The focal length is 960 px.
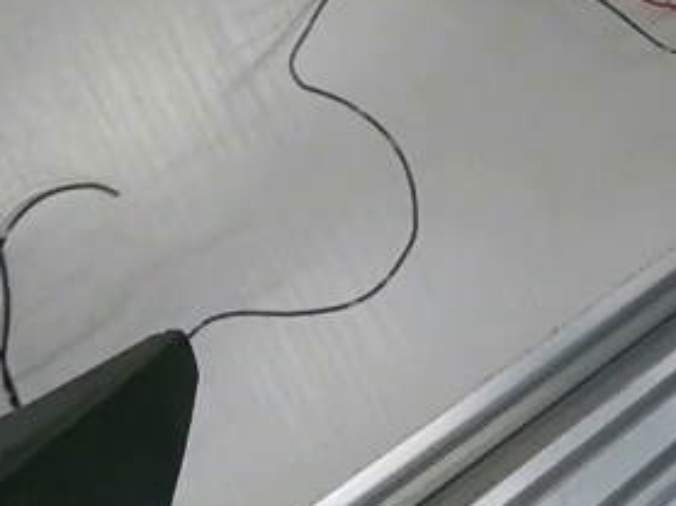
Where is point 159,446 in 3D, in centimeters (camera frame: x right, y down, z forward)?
(-2.5, 2.7, 13.4)

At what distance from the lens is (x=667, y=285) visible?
1.344 feet

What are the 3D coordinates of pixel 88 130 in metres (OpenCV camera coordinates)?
(-0.080, -0.039, 0.309)

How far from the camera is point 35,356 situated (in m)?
0.309

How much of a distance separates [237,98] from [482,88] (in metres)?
0.097

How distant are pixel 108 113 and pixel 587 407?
0.230 meters

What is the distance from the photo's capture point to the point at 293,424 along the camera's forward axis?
346mm

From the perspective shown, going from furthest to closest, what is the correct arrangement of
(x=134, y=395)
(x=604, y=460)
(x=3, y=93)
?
(x=604, y=460) → (x=3, y=93) → (x=134, y=395)

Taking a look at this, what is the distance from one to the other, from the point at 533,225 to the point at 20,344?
0.195 metres

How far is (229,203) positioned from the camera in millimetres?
329

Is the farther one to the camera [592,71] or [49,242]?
[592,71]

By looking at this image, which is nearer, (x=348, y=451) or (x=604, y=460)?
(x=348, y=451)

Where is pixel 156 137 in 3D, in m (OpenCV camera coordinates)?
(-0.061, -0.037, 0.317)

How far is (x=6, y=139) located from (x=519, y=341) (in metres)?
0.206

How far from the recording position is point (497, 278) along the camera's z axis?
374 mm

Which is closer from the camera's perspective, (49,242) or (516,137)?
(49,242)

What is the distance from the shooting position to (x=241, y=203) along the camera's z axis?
1.083 ft

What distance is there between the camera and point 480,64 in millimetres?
361

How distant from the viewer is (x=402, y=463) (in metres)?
0.366

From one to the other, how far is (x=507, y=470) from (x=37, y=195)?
212mm

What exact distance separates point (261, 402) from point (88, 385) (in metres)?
0.222

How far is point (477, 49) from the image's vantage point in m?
0.360

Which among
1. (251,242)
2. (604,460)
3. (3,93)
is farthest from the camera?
(604,460)
